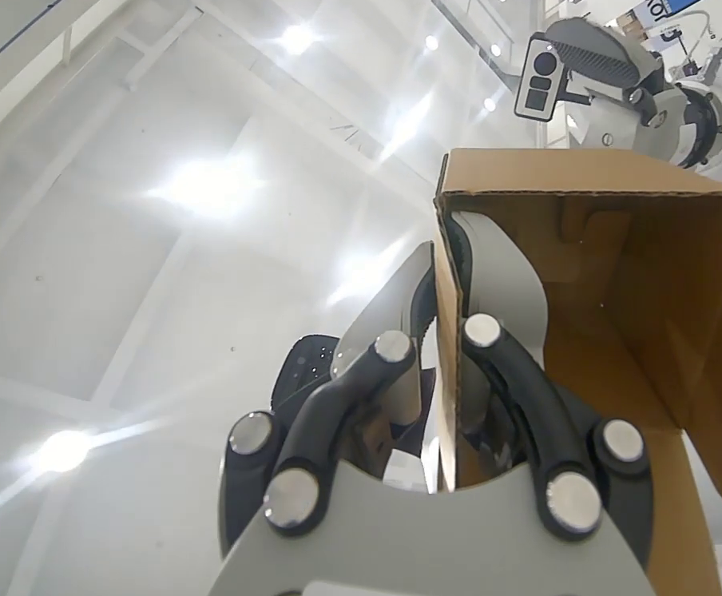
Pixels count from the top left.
proximity winner the spot at pixel (488,534) vs the spot at pixel (261,197): spot at pixel (488,534)
range to the spot at pixel (346,420) (m): 0.08
direct distance the spot at pixel (261,197)–the spot at pixel (34,438) (m): 3.05
depth at the spot at pixel (93,139) (m): 4.05
the spot at pixel (406,145) depth (m): 4.79
dist the spot at pixel (406,145) to the spot at pixel (488,534) (m): 5.17
range offset the spot at pixel (34,438) behind the spot at pixel (402,506) (m): 3.89
